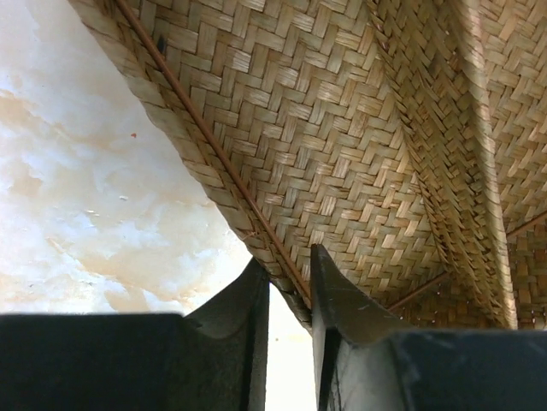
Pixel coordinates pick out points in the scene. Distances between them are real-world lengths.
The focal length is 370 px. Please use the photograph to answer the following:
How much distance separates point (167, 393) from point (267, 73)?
0.12 m

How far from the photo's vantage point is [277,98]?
145 mm

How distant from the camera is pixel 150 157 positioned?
0.506 ft

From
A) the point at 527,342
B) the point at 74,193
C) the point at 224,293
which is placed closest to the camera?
the point at 527,342

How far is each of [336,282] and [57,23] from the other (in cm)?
12.3

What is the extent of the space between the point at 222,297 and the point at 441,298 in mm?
148

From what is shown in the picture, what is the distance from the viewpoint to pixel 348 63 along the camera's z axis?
147mm

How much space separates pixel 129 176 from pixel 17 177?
1.57 inches

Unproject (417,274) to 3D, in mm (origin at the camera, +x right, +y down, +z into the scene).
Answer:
(79, 38, 199)

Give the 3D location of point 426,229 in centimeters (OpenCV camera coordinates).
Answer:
(8.0, 1.2, 18.9)

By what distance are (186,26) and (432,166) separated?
111 millimetres

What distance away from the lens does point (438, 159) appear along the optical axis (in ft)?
0.49

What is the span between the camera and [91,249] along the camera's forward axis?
167mm

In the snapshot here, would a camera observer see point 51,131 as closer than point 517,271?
Yes

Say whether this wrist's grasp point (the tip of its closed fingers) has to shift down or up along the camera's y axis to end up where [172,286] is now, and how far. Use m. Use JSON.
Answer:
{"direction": "down", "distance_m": 0.021}

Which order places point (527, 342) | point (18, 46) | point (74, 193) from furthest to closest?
1. point (74, 193)
2. point (18, 46)
3. point (527, 342)

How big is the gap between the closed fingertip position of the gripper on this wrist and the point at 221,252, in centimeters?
4.9

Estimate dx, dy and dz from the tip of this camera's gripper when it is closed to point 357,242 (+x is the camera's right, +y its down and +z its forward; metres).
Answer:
(0.034, -0.001, 0.033)

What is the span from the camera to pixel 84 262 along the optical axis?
17.0 cm

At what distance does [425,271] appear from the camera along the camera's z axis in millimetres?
200

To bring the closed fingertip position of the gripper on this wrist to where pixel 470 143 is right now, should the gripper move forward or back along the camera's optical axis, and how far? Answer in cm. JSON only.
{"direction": "back", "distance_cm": 2.3}

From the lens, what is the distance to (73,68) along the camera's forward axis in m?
0.13

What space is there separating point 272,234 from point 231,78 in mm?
66

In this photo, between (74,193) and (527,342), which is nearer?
(527,342)

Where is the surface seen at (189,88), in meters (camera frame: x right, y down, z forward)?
(-0.030, -0.042, 0.134)

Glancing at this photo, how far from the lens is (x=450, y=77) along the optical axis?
11.7 centimetres

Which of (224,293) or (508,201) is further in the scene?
(508,201)
